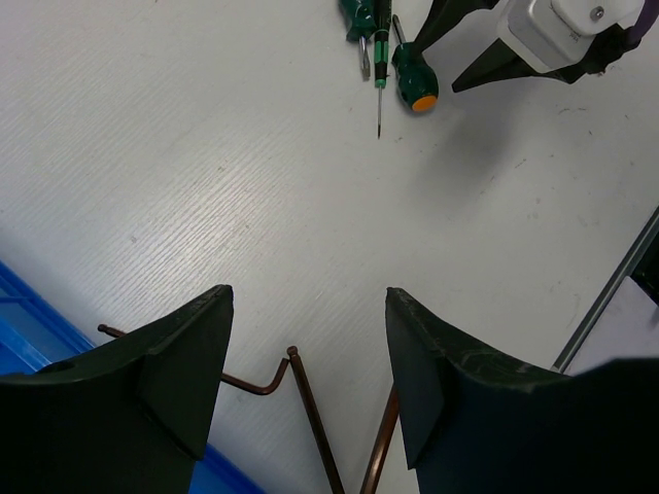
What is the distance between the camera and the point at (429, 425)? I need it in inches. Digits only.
3.4
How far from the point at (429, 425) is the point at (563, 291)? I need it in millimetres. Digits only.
366
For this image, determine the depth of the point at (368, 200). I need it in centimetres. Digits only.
35.9
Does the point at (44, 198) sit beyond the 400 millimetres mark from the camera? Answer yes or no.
no
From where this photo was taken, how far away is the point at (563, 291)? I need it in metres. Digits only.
0.385
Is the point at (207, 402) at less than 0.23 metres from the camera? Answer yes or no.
yes
